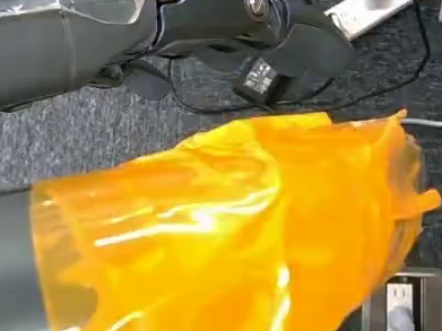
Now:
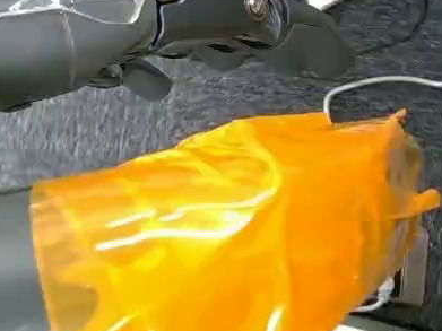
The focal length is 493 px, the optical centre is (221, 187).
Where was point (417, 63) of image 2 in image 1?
[418, 105]
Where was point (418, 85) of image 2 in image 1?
[421, 126]
